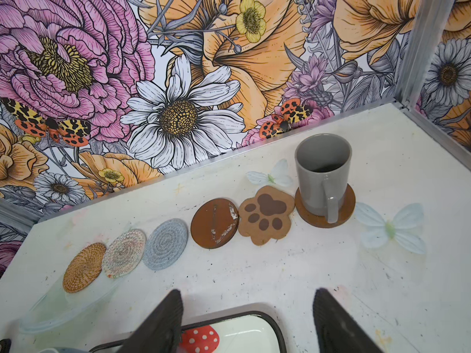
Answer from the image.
To center on the grey mug, the arm must translate right.
The approach-axis offset between the TCP and the grey mug is 7.6 in.
